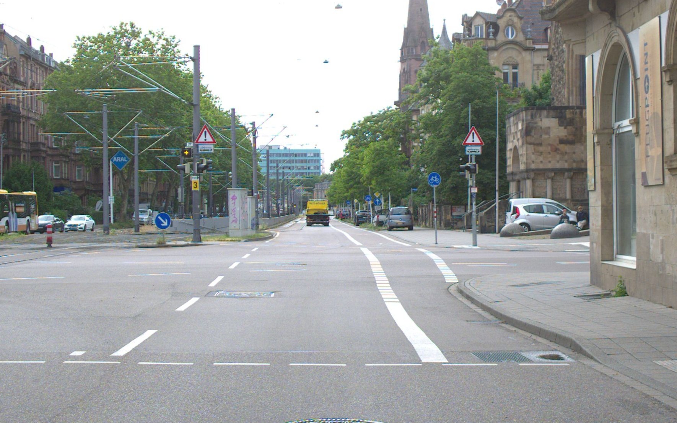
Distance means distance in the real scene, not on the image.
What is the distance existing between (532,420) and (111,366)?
4.43 meters

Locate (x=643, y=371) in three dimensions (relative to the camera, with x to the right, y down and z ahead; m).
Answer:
(2.75, 1.44, 11.84)

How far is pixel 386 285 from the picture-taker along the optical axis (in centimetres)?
2538

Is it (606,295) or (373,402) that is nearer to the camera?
(373,402)

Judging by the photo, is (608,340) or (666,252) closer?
(608,340)

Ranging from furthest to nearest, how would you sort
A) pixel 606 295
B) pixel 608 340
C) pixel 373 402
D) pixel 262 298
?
pixel 262 298, pixel 606 295, pixel 608 340, pixel 373 402

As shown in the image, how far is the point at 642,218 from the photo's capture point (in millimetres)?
21087

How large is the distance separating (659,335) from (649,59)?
555 cm

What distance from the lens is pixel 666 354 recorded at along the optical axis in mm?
12702

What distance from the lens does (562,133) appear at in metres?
72.0

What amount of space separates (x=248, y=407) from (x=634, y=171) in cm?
1283

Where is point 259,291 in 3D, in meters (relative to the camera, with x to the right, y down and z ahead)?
(-1.42, 1.43, 23.47)

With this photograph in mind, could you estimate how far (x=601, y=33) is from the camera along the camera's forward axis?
21.7 metres

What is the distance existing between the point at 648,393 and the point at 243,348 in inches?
190

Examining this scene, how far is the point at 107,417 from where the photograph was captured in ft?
29.9

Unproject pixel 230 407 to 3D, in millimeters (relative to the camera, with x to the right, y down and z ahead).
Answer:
(-787, 1423, 9572)

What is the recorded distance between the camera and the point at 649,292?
18.6 metres

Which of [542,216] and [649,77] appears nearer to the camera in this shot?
[649,77]

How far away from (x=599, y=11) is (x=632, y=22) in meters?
2.01

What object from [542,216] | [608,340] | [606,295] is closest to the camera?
[608,340]

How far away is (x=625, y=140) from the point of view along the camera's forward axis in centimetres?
2098

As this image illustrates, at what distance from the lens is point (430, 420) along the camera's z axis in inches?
357

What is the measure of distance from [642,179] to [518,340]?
6854 millimetres
